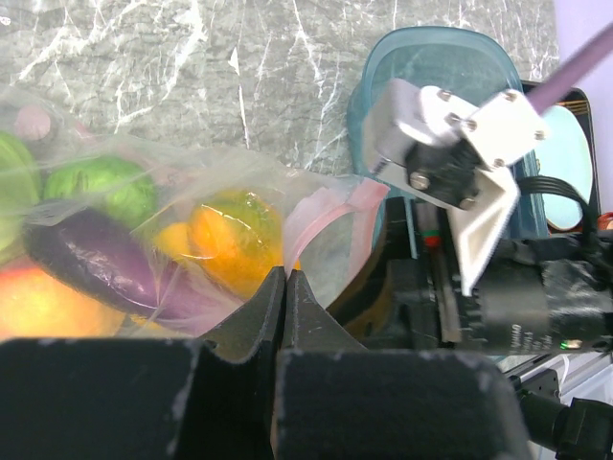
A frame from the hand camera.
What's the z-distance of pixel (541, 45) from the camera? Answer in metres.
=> about 0.622 m
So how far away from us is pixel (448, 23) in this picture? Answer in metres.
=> about 0.512 m
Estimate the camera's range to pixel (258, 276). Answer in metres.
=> about 0.225 m
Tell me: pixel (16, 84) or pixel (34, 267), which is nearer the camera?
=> pixel (34, 267)
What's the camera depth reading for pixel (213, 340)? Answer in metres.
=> about 0.077 m
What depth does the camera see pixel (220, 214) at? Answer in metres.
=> about 0.221 m
